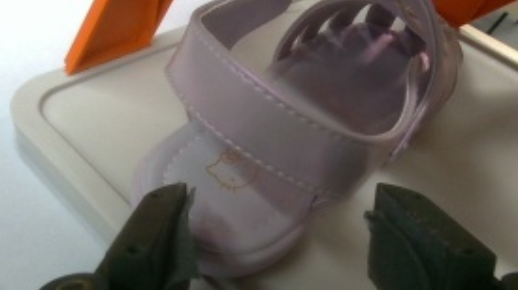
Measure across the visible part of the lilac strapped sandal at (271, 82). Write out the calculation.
Actual size: about 6.1 cm
Opposite edges: (204, 5), (359, 183)
Size in the image = sqrt((359 - 204)^2 + (183 - 5)^2) = 236 px
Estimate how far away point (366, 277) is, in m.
0.14
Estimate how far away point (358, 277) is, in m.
0.13
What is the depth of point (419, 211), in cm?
8.4
